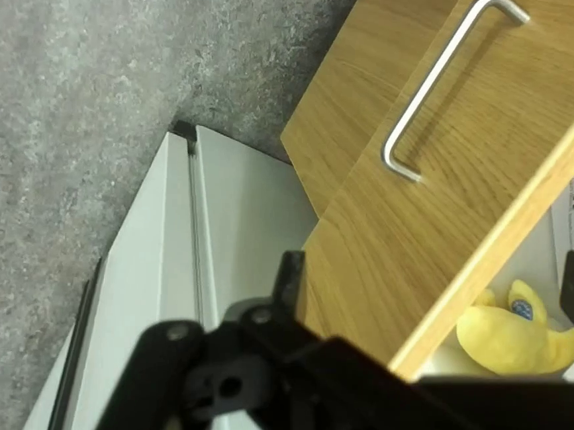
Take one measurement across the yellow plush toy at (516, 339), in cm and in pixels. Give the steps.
Real span ~ 7.0 cm
Edges: (488, 370), (546, 308)
Span in the image = sqrt((546 - 488)**2 + (370 - 308)**2) = 85 px
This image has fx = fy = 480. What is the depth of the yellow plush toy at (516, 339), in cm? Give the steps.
Depth = focal length * real span / span in the image = 480 * 7.0 / 85 = 39.5 cm
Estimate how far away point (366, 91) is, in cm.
69.7
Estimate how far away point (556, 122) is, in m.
0.211
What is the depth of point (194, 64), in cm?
98.3
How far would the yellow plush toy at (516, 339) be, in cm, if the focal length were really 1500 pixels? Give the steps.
Depth = focal length * real span / span in the image = 1500 * 7.0 / 85 = 123.5 cm
